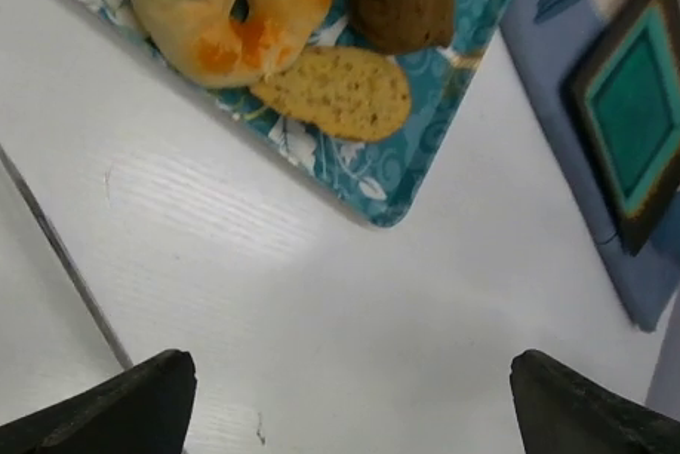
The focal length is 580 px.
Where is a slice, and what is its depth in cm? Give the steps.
Pixel: (334, 92)
Endpoints: (274, 74), (409, 108)
Span in pixels = √((409 - 274)² + (108 - 74)²) = 139 px
Actual span ≈ 8.4 cm
Depth = focal length · actual span / span in pixels = 580 · 8.4 / 139 = 35.1 cm
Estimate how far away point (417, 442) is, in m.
0.469
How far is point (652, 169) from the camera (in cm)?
60.8
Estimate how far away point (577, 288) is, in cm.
58.1
